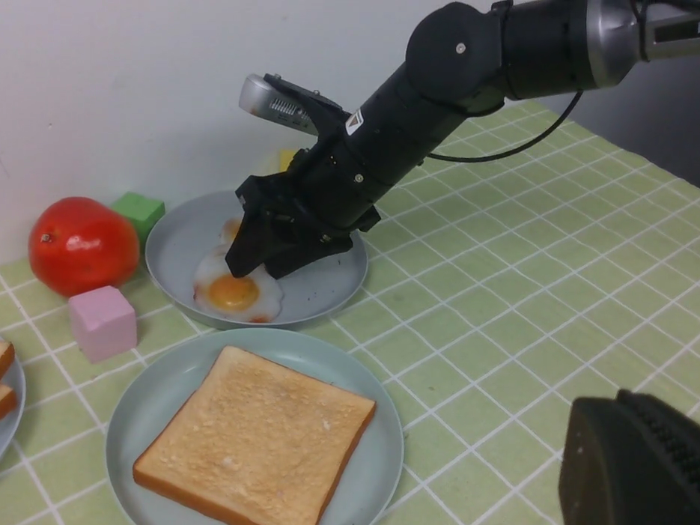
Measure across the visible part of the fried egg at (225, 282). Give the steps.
True size ~ 8.6 cm
Edge pixels: (198, 264), (276, 317)
Apparent size = sqrt((276 - 198)**2 + (317 - 264)**2) = 94 px
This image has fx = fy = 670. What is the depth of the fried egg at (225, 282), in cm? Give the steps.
Depth = focal length * true size / apparent size = 670 * 8.6 / 94 = 61.3 cm
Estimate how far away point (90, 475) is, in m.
0.43
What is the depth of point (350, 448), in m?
0.45
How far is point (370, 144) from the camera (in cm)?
46.2
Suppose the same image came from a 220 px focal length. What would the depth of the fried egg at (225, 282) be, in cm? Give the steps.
Depth = focal length * true size / apparent size = 220 * 8.6 / 94 = 20.1 cm
